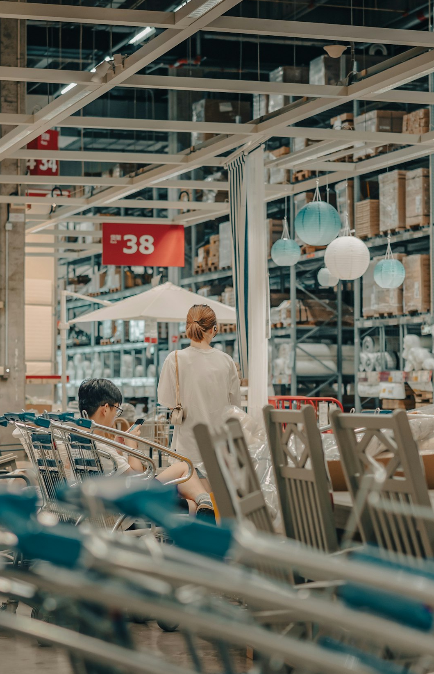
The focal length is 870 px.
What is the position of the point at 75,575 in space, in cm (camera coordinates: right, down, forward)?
(-19, 31, 114)

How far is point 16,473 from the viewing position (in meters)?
4.76

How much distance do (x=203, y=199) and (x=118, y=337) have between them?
547 centimetres

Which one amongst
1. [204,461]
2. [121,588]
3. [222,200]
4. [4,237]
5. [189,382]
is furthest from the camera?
[222,200]

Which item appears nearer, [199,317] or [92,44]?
[199,317]

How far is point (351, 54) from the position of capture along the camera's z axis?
7239mm

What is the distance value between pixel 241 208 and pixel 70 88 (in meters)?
2.09

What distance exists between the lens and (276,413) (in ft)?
9.24

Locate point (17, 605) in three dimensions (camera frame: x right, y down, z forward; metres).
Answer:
(-1.09, 1.46, 4.70)

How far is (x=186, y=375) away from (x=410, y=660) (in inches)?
143

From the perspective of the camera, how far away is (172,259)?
486 inches

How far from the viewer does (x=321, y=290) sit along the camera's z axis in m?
14.0

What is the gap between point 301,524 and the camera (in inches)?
113

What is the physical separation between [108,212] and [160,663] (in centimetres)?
2185

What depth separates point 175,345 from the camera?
16453mm

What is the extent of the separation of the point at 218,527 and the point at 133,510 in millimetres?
118

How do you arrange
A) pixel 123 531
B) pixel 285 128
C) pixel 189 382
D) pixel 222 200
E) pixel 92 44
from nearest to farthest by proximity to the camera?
pixel 123 531, pixel 189 382, pixel 285 128, pixel 222 200, pixel 92 44

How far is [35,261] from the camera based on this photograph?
17473mm

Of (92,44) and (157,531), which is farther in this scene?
(92,44)

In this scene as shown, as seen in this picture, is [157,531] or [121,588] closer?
[121,588]

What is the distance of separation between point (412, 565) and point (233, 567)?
283 millimetres

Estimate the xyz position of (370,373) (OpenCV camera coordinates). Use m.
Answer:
(2.13, 0.51, 12.01)

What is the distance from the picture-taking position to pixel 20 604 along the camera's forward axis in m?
5.05
